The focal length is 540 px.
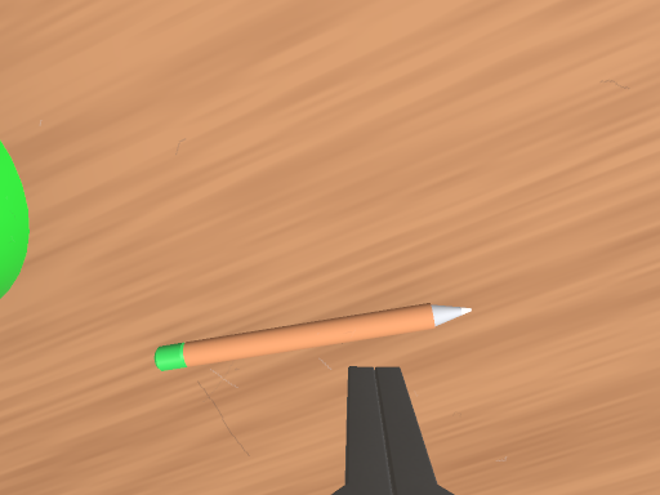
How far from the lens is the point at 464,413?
17.4 cm

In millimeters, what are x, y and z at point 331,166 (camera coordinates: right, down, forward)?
(1, -22, 145)

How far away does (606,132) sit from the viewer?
0.140 meters

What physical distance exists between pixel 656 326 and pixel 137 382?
0.526ft

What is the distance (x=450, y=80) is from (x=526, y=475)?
133 mm

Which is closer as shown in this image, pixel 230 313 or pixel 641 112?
pixel 641 112

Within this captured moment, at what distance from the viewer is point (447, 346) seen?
165 millimetres

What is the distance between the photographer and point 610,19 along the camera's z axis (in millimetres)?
130

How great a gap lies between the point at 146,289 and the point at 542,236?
0.115m

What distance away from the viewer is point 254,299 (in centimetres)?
16.0

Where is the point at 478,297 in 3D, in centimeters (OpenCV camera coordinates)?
(4.4, 1.5, 15.8)

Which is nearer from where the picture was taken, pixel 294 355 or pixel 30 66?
pixel 30 66

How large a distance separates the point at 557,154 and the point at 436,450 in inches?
4.04

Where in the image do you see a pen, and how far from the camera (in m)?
(304, 335), 0.156 m

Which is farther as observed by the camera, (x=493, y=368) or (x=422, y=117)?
(x=493, y=368)

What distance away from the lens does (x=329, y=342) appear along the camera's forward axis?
0.157 m

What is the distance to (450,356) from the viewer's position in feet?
0.545

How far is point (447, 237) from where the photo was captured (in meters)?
0.152
